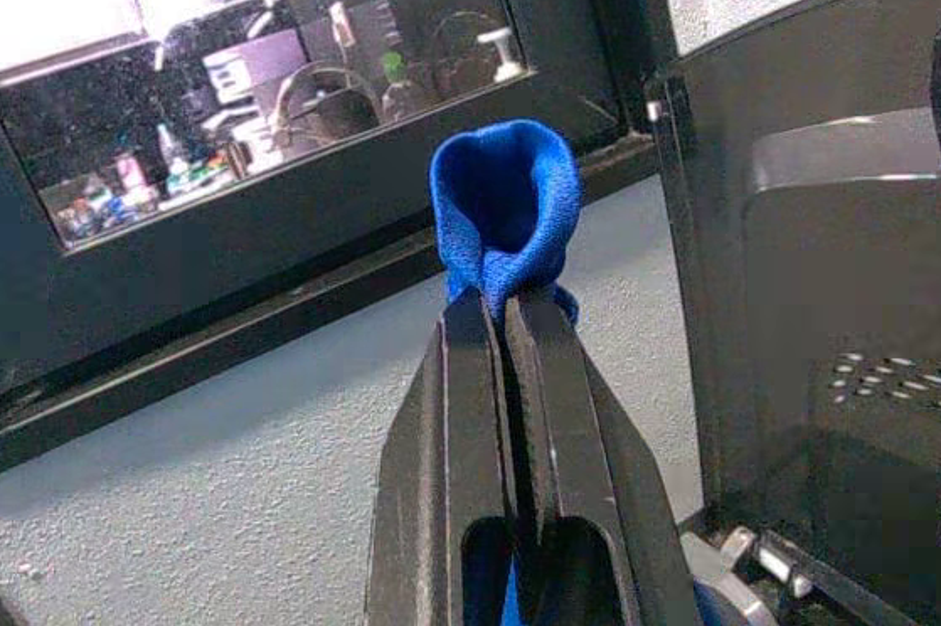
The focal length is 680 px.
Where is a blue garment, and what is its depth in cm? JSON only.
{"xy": [507, 212], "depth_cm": 11.9}
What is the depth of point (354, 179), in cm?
52.3
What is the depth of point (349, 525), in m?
0.548
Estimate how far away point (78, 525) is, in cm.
47.8
